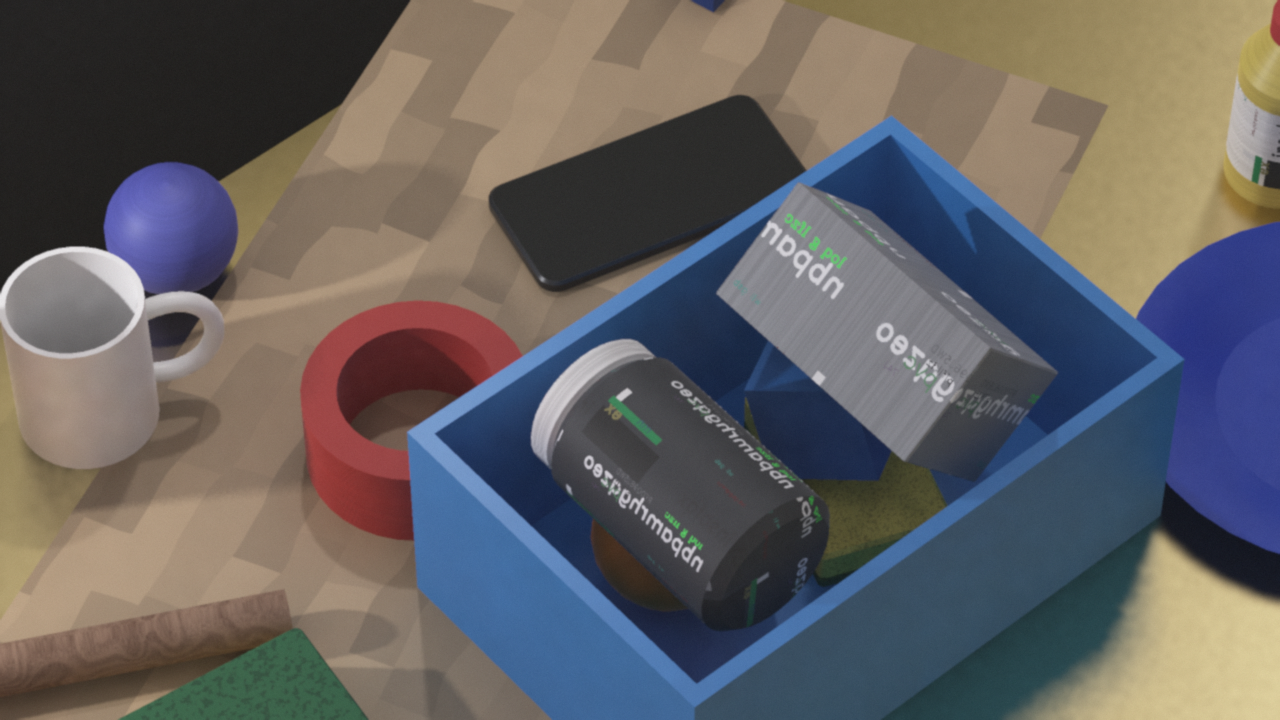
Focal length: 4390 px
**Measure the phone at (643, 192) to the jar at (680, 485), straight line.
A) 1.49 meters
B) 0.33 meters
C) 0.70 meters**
B) 0.33 meters

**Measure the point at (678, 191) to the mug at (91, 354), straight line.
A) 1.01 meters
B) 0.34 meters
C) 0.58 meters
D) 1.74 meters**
B) 0.34 meters

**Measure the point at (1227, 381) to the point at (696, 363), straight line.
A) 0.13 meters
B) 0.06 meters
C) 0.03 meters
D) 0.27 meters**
D) 0.27 meters

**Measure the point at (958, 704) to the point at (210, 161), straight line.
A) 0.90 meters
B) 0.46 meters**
A) 0.90 meters

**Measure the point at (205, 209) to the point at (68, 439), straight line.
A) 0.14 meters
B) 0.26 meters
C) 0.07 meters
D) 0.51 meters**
A) 0.14 meters

